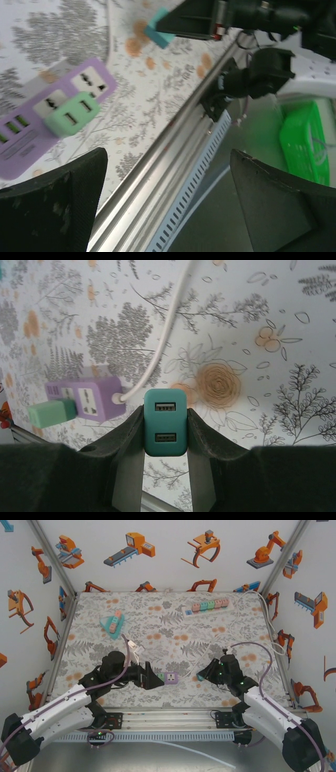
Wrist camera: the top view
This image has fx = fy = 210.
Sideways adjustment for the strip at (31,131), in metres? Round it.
left: 0.13 metres
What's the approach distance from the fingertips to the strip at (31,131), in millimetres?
about 40 millimetres
